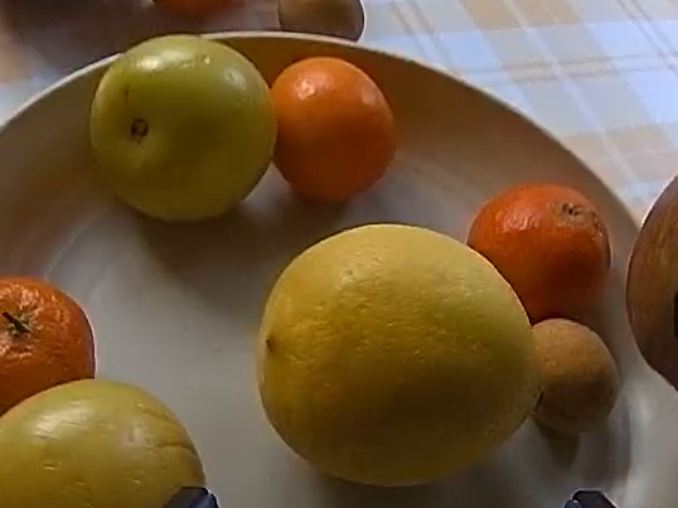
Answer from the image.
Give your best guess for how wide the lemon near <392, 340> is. Roughly 5 centimetres
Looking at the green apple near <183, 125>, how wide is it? Roughly 5 centimetres
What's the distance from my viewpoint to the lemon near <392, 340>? Roughly 17 centimetres
